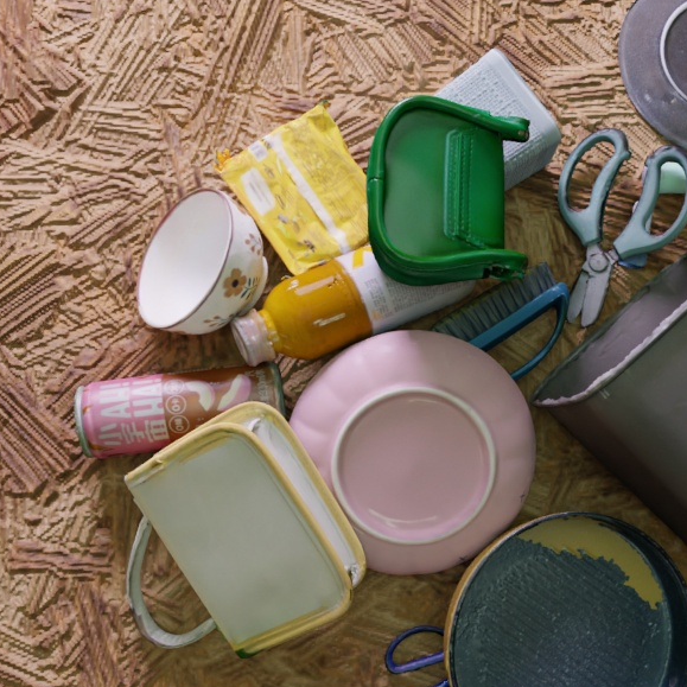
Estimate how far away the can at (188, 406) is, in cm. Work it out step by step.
Edges: (75, 424), (284, 398)
Real size ≈ 15.8 cm
Apparent size = √((284 - 75)² + (424 - 398)²) = 211 px
Focal length ≈ 1090 px
Distance = focal length · real size / apparent size = 1090 · 15.8 / 211 = 81.6 cm
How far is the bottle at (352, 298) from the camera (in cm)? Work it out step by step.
Edges: (248, 365), (472, 281)
Real size ≈ 18.3 cm
Apparent size = √((472 - 248)² + (365 - 281)²) = 239 px
Distance = focal length · real size / apparent size = 1090 · 18.3 / 239 = 83.5 cm
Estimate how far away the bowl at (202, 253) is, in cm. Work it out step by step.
Edges: (202, 190), (202, 334)
Real size ≈ 11.0 cm
Apparent size = 334 - 190 = 144 px
Distance = focal length · real size / apparent size = 1090 · 11.0 / 144 = 83.3 cm
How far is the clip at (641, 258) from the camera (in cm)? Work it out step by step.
Edges: (636, 201), (628, 268)
Real size ≈ 5.7 cm
Apparent size = √((636 - 628)² + (268 - 201)²) = 67 px
Distance = focal length · real size / apparent size = 1090 · 5.7 / 67 = 92.7 cm
